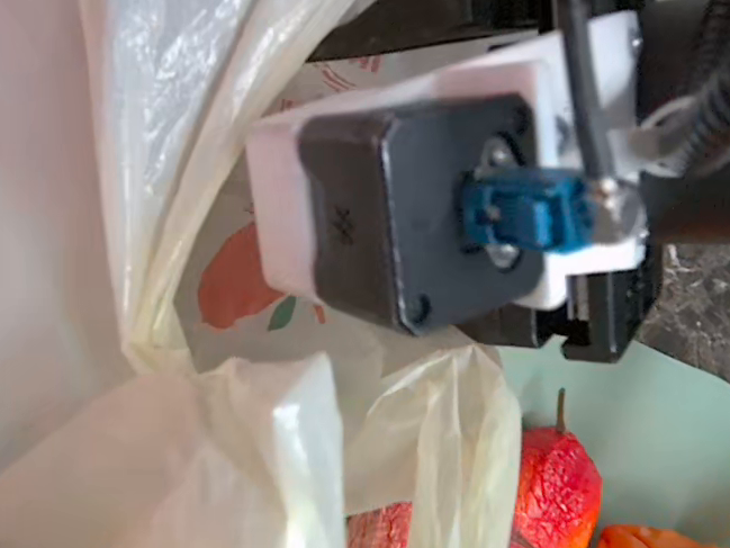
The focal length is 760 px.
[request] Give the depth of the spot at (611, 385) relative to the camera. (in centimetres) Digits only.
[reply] 28.1
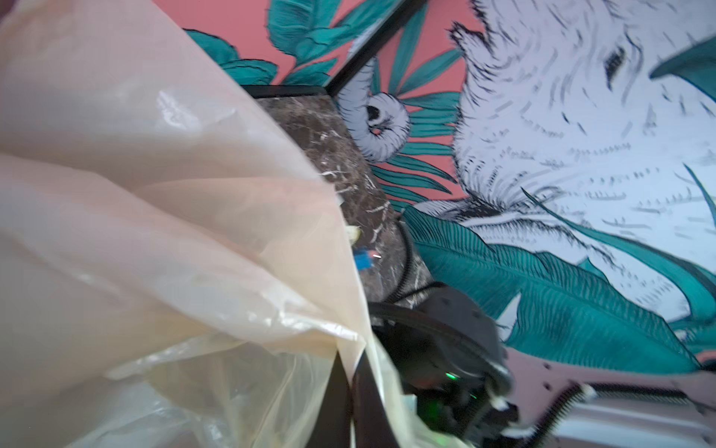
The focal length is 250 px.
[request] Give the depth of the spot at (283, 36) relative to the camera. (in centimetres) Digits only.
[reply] 41.5
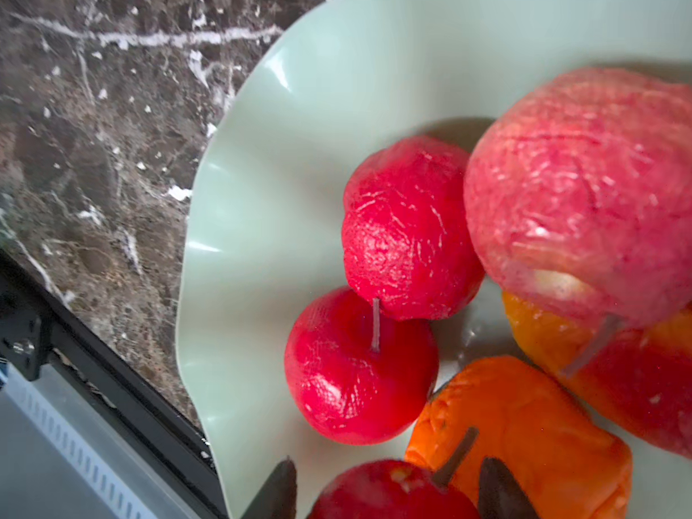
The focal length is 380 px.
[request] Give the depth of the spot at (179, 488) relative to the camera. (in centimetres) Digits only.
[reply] 28.9
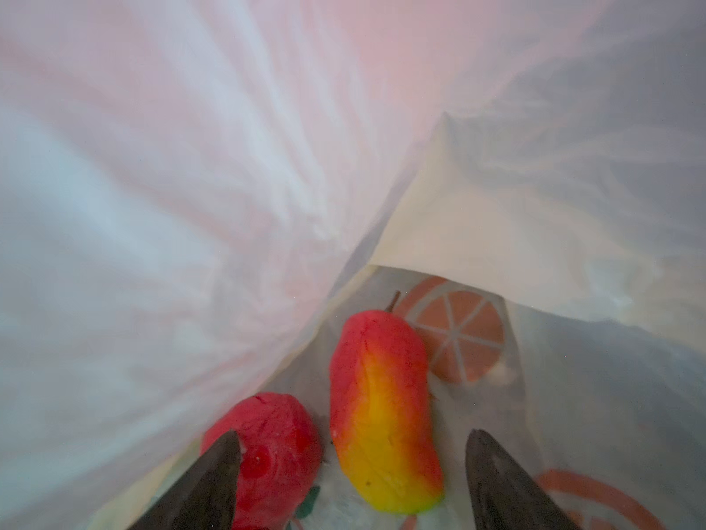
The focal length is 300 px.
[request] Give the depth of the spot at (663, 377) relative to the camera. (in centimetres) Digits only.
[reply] 10.4
